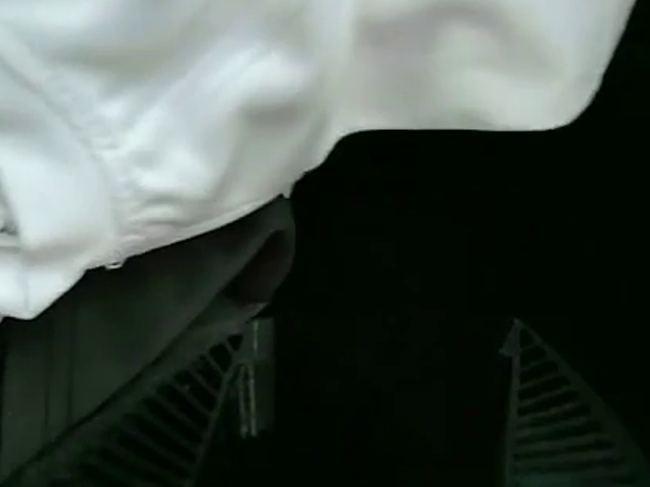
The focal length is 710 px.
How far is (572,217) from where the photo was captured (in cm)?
20.4

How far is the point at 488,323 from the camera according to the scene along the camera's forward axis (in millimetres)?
214

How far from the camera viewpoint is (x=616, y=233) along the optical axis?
0.204 m

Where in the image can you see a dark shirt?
[82, 337]

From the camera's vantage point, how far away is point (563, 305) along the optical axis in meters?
0.210

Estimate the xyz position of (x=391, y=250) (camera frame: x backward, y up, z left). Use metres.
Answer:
(-0.212, -0.002, -0.020)

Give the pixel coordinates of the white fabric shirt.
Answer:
[160, 24]

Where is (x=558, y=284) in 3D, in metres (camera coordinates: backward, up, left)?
(-0.209, -0.012, -0.069)

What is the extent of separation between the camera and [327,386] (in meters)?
0.224

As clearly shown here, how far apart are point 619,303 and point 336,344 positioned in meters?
0.084

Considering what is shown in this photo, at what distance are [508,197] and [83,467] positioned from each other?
5.80 inches

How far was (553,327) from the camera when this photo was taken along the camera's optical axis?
21.2 cm

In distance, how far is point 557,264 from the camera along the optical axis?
208 mm

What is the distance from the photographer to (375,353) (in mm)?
220
